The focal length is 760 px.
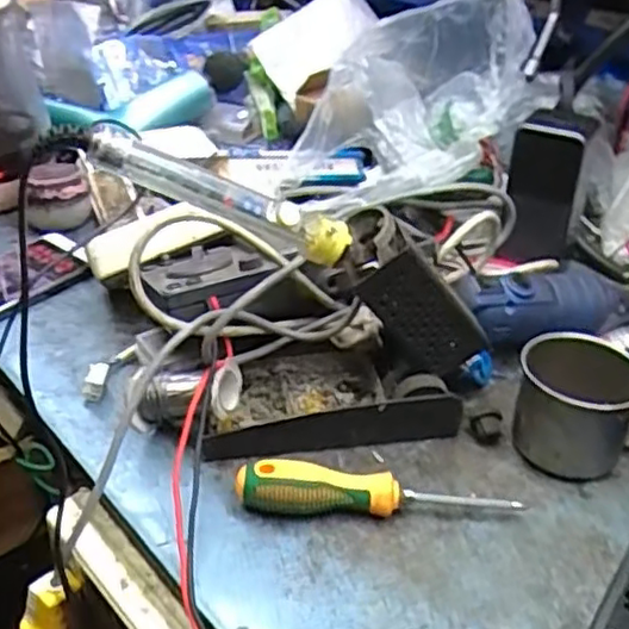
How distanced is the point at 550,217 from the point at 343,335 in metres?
0.222

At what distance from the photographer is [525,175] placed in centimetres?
60.2

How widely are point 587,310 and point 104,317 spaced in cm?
36.2

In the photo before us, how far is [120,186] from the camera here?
60.0 cm

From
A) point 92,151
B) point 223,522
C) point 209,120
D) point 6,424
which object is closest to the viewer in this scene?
point 92,151

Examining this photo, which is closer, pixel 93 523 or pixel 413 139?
pixel 93 523

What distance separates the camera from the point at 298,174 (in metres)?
0.634

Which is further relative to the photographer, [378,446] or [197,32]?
[197,32]

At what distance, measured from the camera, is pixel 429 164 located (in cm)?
58.7

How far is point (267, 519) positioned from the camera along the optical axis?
43.3 cm

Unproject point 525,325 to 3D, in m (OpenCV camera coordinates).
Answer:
(0.146, 0.008, 0.537)

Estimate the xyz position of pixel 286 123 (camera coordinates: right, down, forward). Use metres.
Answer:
(-0.033, -0.227, 0.894)

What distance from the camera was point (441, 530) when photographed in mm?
431

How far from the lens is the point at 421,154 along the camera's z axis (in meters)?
0.600

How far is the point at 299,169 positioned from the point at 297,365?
192 millimetres

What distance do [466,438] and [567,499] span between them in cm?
6.9

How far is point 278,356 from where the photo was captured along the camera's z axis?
512mm

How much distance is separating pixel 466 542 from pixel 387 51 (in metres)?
0.415

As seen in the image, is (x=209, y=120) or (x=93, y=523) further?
(x=209, y=120)

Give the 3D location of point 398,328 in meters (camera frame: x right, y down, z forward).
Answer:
(0.050, 0.008, 0.456)

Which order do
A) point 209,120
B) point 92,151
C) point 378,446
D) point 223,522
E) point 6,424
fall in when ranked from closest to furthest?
point 92,151
point 223,522
point 378,446
point 6,424
point 209,120

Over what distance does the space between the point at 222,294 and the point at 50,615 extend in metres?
0.221

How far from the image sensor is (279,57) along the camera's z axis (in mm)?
871
